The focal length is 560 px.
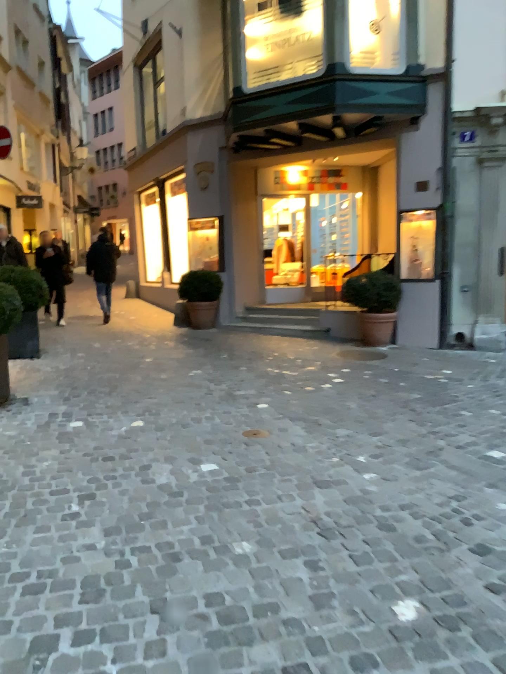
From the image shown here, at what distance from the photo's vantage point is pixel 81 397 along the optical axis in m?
4.99

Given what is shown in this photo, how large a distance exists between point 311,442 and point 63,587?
206 centimetres

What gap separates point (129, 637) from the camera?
6.24ft

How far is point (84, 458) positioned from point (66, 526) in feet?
3.00

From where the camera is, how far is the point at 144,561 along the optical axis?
7.77 feet

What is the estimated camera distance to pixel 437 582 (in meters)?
2.22

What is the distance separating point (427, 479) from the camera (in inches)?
127

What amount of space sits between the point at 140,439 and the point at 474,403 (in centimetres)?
282

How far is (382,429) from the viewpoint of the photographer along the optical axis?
416 cm

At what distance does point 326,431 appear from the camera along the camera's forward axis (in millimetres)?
4113

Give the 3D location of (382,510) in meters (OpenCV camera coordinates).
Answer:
(0.66, 0.91, 2.83)

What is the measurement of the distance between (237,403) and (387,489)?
2017mm

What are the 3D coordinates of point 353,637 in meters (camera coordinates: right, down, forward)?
(0.34, 1.04, 1.89)

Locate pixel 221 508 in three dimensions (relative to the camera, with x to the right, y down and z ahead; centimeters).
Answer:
(-16, 91, 286)

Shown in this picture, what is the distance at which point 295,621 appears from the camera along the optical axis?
1979mm

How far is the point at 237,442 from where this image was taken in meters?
3.88

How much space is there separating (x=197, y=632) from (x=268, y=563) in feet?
1.63
